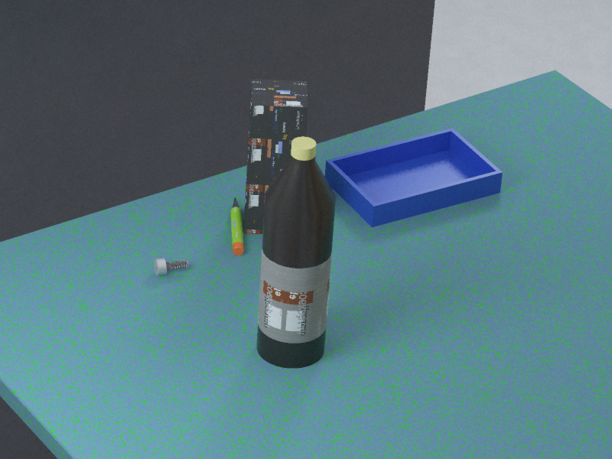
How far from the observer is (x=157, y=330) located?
10.767 feet

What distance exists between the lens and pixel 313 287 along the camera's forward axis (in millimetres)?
3166

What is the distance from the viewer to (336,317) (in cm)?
332.7

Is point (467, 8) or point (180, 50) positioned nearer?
point (180, 50)

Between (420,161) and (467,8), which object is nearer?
(420,161)

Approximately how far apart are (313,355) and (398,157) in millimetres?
510

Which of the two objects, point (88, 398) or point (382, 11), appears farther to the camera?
point (382, 11)

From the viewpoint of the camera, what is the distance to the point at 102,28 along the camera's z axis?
3.78 m

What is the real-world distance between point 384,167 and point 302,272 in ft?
1.73

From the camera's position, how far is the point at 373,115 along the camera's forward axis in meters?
4.21

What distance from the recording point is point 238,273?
133.87 inches

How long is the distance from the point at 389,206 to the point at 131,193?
609mm

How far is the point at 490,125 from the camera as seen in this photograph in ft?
12.34

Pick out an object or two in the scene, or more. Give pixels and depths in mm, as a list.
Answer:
- bottle (296,262): 3138 mm
- tray (412,177): 3623 mm

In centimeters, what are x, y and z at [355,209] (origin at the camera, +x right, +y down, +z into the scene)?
(6.9, -2.7, 354.4)

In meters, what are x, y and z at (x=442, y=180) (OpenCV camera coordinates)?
(0.195, -0.070, 3.619)

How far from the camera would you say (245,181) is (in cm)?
359.3

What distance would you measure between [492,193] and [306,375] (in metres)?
0.52
